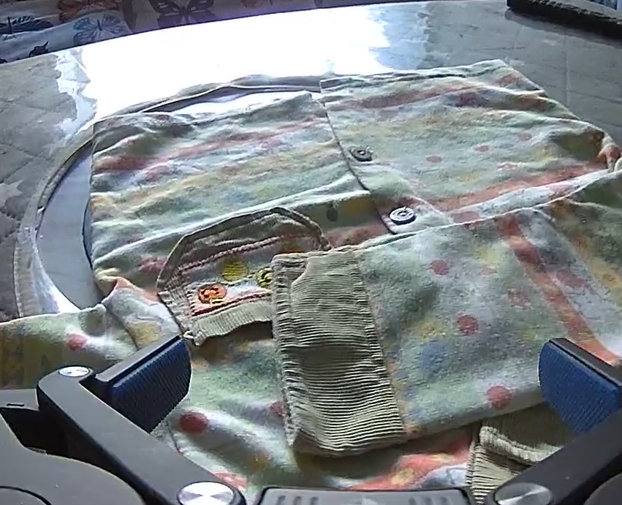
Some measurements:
Report the depth difference of pixel <545, 199> with respect to pixel <469, 248>. In inches, please. Answer: By about 1.7in.
The ribbed cuff at <332, 354> and the black remote at <565, 14>: which is further from the camera? Answer: I think the black remote.
How far is the black remote at <565, 14> located from pixel <515, 190> in inches? Answer: Just about 17.6in.
Give me the depth of pixel <419, 289>. In inches, please. Answer: It's roughly 8.6in from the lens.
What's the depth to pixel <515, 190> in inches? Answer: It's roughly 11.6in from the lens.
What is the direct line distance between pixel <619, 6> and the ribbed cuff at <332, 354> in inches? Answer: Around 70.4in, point to point.
Give the 3D distance separating pixel <419, 289> and pixel <469, 248>. In inches, please. Answer: Just about 1.6in.
What distance is pixel <330, 119> from the camera at in inches? Answer: Estimated at 14.5in.
